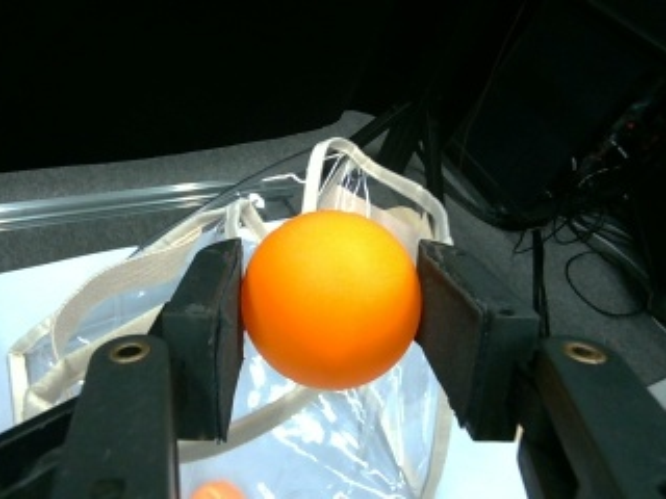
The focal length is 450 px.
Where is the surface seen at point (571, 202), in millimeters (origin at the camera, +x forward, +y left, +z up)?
(1683, -842, 167)

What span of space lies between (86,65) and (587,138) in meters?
1.372

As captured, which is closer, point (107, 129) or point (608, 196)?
point (107, 129)

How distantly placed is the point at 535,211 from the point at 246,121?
1.019 metres

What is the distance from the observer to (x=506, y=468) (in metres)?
0.373

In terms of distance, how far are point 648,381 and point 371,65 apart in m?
1.261

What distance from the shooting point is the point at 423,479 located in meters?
0.322

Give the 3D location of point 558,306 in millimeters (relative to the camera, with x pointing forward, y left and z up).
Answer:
(1476, -701, -179)

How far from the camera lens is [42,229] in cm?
111.4

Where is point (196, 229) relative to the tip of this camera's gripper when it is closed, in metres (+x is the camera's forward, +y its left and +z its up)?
(0.172, 0.087, 0.019)

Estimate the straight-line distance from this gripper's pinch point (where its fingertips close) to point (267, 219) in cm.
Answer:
21.7

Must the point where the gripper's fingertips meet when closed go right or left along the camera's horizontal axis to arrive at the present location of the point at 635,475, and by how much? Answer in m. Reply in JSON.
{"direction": "right", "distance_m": 0.032}

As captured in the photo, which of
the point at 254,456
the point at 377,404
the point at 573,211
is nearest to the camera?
the point at 254,456

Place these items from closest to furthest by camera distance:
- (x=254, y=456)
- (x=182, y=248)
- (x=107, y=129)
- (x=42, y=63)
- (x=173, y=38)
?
(x=182, y=248) → (x=254, y=456) → (x=42, y=63) → (x=173, y=38) → (x=107, y=129)

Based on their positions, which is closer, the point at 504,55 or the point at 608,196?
the point at 504,55

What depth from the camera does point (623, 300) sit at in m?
1.568

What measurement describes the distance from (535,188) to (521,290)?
342mm

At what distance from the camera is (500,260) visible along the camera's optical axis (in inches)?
60.87

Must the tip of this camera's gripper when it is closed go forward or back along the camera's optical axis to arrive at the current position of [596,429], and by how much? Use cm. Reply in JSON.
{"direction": "back", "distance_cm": 5.8}

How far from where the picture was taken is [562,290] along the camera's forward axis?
5.009ft

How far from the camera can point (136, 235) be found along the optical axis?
46.80 inches

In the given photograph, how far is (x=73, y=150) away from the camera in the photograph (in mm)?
1139

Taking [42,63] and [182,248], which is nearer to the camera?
[182,248]

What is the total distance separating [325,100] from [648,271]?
118.7cm

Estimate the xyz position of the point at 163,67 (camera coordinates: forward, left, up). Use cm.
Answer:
(110.4, 42.8, 46.0)

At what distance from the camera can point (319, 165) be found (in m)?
0.333

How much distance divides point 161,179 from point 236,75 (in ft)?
1.213
